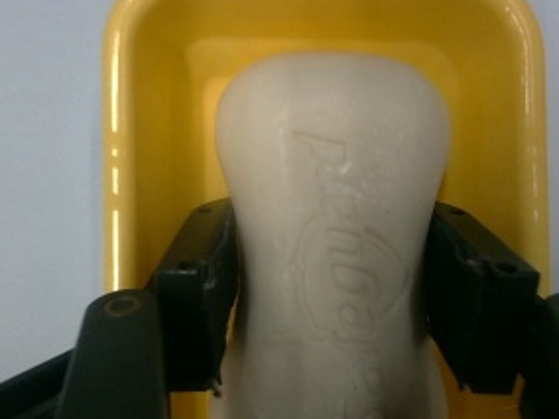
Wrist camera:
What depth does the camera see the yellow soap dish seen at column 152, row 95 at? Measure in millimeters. 95
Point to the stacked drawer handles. Not found
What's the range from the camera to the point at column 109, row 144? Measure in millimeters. 89
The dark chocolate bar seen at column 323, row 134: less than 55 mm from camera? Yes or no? No dark chocolate bar in view
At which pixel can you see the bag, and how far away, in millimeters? Not found
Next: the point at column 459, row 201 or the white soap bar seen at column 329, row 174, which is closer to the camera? white soap bar seen at column 329, row 174
